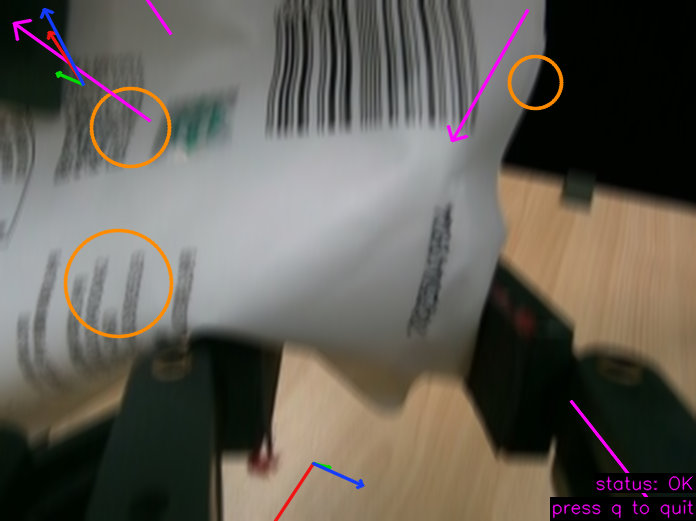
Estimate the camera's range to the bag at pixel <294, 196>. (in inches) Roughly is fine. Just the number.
3
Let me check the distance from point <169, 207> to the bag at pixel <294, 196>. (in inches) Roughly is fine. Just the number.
1
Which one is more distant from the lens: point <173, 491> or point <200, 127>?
point <200, 127>
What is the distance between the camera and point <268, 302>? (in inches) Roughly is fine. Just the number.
3
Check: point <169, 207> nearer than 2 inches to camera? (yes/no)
no
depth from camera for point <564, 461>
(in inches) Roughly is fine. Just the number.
3
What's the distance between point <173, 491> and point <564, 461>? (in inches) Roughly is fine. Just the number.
2
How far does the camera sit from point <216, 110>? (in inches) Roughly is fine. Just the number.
3
